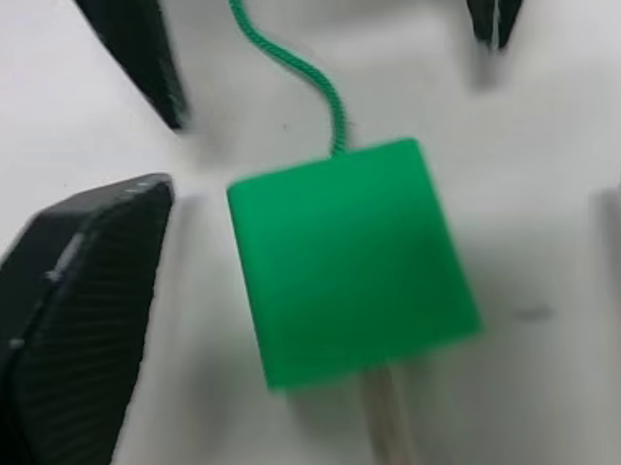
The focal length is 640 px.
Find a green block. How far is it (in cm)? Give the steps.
Location: (356, 285)
Opposite edges: (325, 160), (376, 364)
Size in the image = sqrt((376 - 325)**2 + (364 - 160)**2) = 210 px
Real size ~ 2.8 cm
Depth = focal length * real size / size in the image = 640 * 2.8 / 210 = 8.5 cm
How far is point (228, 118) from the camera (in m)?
0.118
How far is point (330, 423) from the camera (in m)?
0.099
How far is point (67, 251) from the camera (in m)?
0.068
